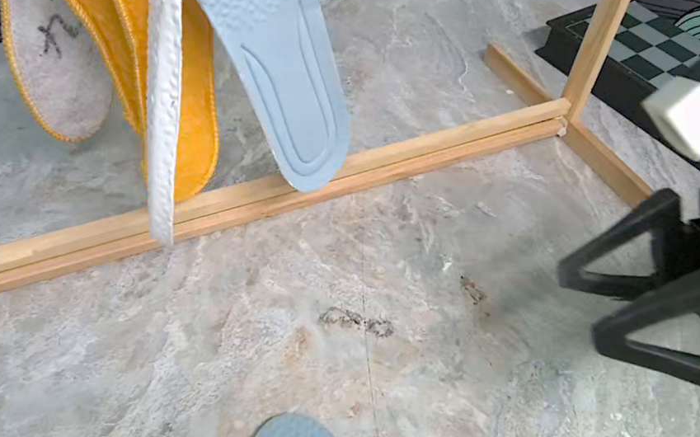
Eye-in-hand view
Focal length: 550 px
distance camera the wooden rack near (233, 206)
[centimeters]
Answer:
44.8 centimeters.
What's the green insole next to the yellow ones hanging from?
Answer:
It's light blue, not green; its support is out of frame.
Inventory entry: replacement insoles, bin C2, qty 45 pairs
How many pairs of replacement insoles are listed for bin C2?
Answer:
The entry lists 45 pairs.
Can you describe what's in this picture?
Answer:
Several insoles, including yellow and light blue ones, hang by a wooden frame on a marbled grey floor, with a black gripper at the right and a checkered board in the top right corner.
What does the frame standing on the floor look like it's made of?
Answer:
It looks like light-coloured wood.
